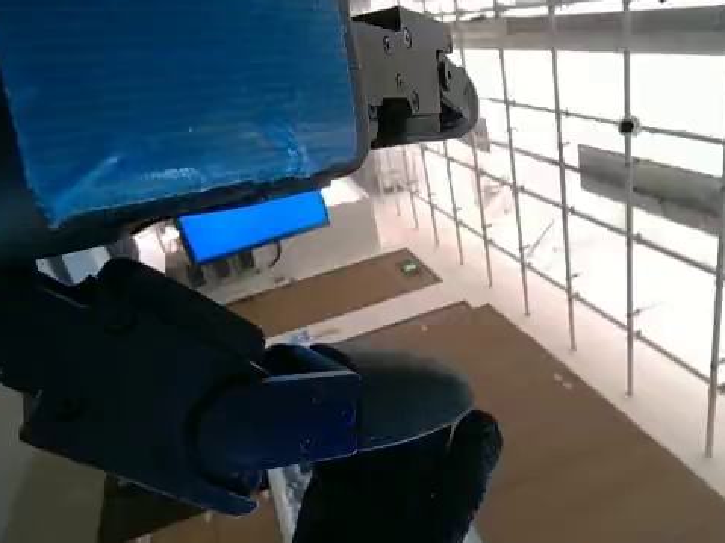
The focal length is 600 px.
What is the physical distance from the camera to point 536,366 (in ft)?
10.597

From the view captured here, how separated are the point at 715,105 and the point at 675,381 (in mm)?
1441

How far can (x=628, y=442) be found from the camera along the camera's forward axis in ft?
8.460

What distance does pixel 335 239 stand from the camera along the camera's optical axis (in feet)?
19.231

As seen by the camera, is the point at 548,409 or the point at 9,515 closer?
the point at 9,515

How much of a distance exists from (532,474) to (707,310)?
121.3 cm

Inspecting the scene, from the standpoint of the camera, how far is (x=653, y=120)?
2780 millimetres

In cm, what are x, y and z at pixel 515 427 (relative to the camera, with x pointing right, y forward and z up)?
(73.9, 284.6, -75.4)

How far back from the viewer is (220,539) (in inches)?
99.79

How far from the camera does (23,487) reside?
2.265 metres

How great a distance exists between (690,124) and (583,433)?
145.6 cm

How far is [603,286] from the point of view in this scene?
355.8 centimetres

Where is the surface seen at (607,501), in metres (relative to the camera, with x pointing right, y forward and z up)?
(0.974, 2.319, -0.914)

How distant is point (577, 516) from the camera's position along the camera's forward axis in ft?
7.511

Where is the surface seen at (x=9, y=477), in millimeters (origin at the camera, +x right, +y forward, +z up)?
(-1322, 2208, -772)

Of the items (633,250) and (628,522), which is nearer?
(628,522)

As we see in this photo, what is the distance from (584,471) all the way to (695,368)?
914 millimetres

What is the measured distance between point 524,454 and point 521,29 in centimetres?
234.4

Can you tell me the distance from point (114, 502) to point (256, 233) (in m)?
2.189

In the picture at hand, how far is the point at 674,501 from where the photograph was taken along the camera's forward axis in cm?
224.9

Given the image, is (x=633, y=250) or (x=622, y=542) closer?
(x=622, y=542)
